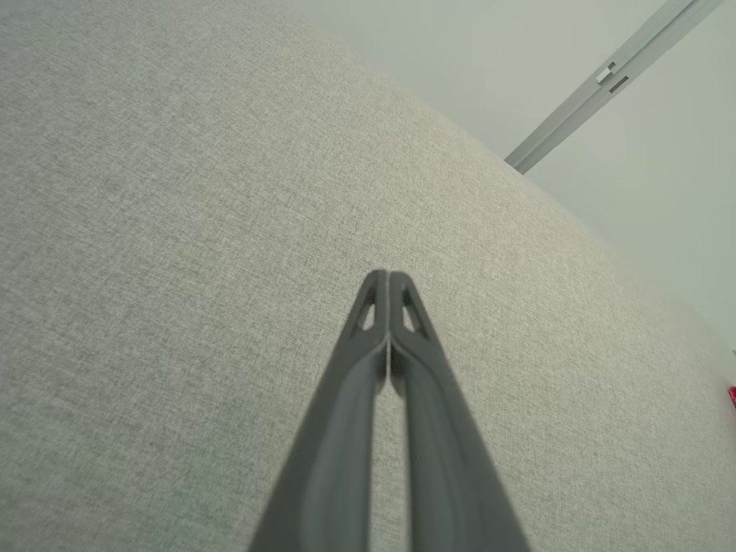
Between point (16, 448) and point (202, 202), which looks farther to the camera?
point (202, 202)

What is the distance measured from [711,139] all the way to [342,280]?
32.23 inches

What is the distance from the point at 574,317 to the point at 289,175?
250 mm

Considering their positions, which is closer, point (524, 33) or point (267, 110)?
point (267, 110)

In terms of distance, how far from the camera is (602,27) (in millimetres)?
556

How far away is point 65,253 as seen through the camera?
145mm

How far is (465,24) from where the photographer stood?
1.943 feet

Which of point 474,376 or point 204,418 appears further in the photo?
point 474,376

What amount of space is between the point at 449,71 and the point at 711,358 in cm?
58.3

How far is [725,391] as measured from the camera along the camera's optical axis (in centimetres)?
42.2

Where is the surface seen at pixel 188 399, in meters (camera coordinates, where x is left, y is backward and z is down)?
(0.069, -0.146, 0.048)

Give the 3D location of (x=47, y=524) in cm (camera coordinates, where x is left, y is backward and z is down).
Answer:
(10.0, -11.2, 7.8)

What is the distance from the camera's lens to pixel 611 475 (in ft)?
0.780

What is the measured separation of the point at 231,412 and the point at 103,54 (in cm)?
20.7

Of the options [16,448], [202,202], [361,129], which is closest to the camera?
[16,448]

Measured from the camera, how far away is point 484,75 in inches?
25.23

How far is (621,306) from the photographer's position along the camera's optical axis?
371 millimetres

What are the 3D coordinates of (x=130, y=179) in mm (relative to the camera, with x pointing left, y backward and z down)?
(111, -172, -45)

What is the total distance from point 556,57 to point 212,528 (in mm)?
751

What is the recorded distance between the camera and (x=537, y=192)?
1.422ft

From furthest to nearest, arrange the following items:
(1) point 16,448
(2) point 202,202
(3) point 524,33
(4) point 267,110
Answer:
(3) point 524,33
(4) point 267,110
(2) point 202,202
(1) point 16,448

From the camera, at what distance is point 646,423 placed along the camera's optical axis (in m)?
0.285

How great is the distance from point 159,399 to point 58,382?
0.108ft
